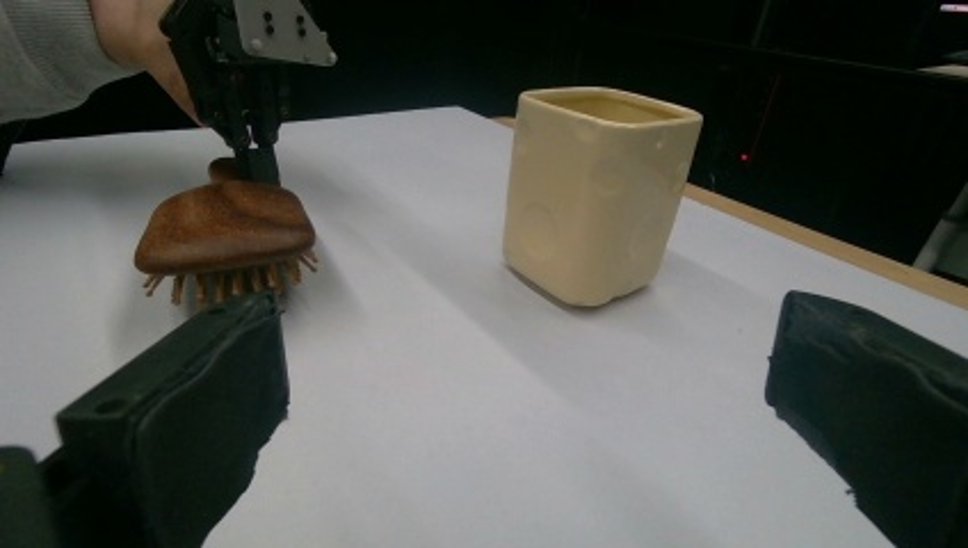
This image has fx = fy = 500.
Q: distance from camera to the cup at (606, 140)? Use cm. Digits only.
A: 23.5
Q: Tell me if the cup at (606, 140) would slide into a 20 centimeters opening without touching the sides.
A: yes
